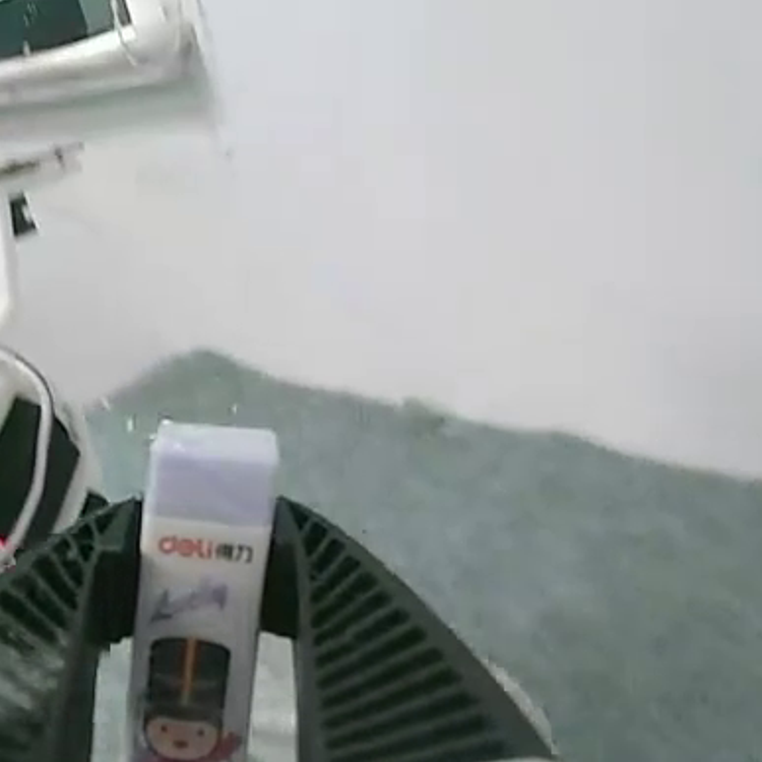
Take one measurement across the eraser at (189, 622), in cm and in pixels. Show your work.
Physical size: about 1.7 cm
Opposite edges: (134, 618), (257, 628)
Size in the image = sqrt((257 - 134)^2 + (628 - 618)^2) = 123 px
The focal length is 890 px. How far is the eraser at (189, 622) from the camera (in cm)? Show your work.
Distance from the camera = focal length * physical size / size in the image = 890 * 1.7 / 123 = 12.3 cm
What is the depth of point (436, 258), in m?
0.542
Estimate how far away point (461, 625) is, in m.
0.424
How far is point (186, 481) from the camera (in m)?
0.116
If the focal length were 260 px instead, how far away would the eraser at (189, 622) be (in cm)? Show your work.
Distance from the camera = focal length * physical size / size in the image = 260 * 1.7 / 123 = 3.6 cm
